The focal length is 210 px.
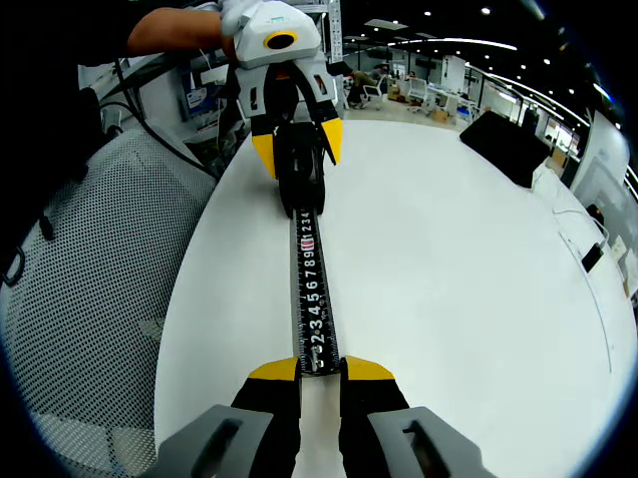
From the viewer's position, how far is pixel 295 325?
5.54 inches

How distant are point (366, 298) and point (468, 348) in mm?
93

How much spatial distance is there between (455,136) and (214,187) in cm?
57.5

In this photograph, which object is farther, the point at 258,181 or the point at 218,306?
the point at 258,181

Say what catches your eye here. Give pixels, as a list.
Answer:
- grey mesh chair (89, 290)

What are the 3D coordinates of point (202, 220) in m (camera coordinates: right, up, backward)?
(-0.141, 0.024, -0.230)

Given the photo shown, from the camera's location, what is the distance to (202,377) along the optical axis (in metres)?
0.111

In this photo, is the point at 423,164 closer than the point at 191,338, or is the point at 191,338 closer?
the point at 191,338

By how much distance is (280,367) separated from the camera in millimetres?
84

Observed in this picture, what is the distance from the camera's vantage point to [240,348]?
0.422ft

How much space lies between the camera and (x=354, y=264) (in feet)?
0.574

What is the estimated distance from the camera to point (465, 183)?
0.262 m

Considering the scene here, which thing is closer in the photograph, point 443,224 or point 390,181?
point 443,224

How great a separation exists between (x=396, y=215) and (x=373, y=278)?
8.5 cm

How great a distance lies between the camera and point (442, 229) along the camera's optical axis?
19.8cm

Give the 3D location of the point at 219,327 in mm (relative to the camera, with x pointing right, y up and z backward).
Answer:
(-77, -66, -140)

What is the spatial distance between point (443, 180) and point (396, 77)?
4419mm

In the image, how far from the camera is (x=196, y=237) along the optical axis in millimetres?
210
